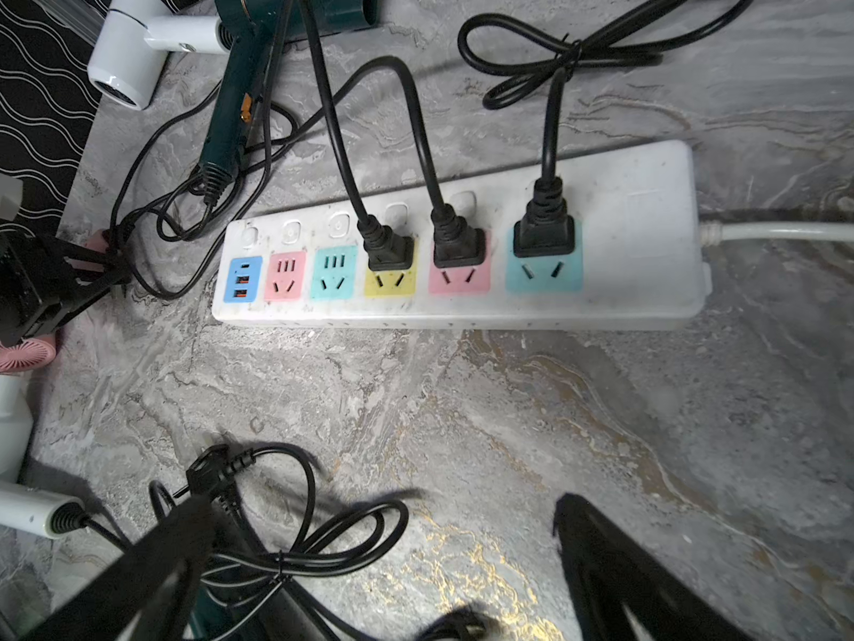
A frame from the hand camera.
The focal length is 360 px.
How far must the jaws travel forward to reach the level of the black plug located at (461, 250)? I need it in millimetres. 117 mm
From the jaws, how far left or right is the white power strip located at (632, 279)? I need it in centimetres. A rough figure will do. 10 cm right
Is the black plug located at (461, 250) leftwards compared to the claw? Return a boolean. false
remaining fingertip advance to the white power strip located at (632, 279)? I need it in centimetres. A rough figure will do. 9 cm
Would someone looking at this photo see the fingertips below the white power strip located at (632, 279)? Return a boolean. true
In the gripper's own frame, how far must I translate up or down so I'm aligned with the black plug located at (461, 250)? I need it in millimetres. 33 mm up
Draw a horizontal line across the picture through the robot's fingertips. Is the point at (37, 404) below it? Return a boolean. false
